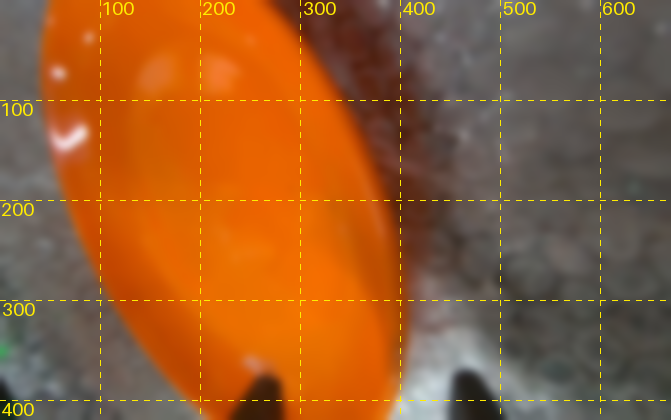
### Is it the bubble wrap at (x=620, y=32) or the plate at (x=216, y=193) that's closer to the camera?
The bubble wrap.

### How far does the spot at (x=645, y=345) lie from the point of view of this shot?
Roughly 3.3 in.

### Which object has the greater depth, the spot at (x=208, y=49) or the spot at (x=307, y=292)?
The spot at (x=307, y=292).

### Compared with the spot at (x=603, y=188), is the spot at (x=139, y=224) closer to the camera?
No.

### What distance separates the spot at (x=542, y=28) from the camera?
Roughly 2.7 in.

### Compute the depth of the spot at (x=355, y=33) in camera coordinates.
Roughly 3.6 in.

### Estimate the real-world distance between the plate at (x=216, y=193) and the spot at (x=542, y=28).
Roughly 4.1 in.

